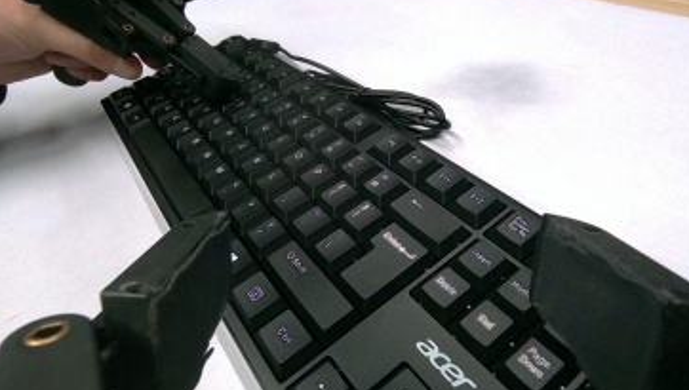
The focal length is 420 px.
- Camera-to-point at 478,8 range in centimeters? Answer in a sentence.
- That's 37.6 centimeters.
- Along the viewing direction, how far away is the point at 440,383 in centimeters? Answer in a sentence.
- It's about 13.4 centimeters away.
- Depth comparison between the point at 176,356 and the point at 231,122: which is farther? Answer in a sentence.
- The point at 231,122 is the more distant one.
